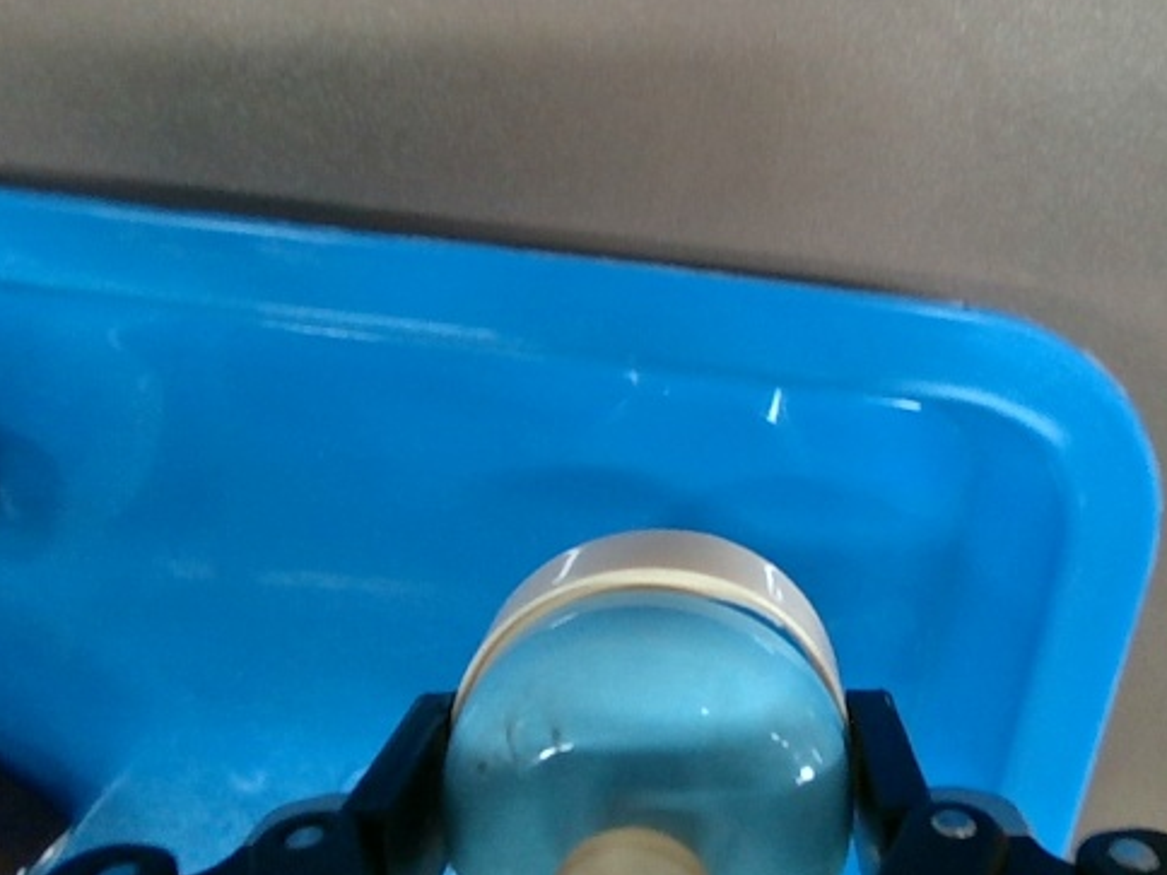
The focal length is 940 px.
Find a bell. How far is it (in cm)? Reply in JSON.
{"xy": [647, 736], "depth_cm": 11.5}
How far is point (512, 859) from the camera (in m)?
0.12
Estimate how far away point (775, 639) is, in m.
0.12
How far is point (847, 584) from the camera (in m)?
0.18
